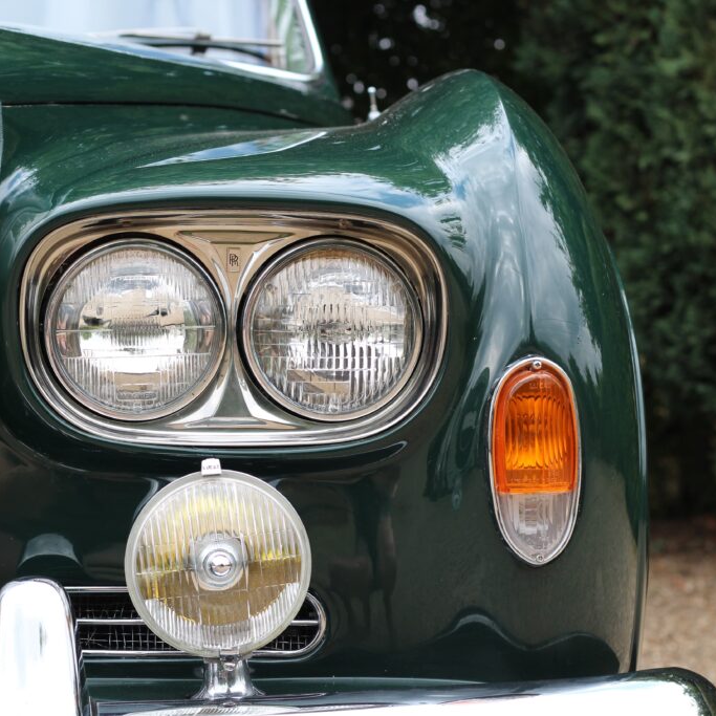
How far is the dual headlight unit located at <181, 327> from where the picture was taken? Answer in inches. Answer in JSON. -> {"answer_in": 51.4}
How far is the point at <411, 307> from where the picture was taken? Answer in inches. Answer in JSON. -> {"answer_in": 51.5}
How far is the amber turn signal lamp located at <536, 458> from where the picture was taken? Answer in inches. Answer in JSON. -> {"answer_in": 51.5}
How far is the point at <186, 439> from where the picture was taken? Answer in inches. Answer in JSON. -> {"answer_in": 51.4}
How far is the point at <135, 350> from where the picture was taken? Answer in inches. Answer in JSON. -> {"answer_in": 51.2}
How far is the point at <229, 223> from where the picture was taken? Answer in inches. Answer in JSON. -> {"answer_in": 51.3}
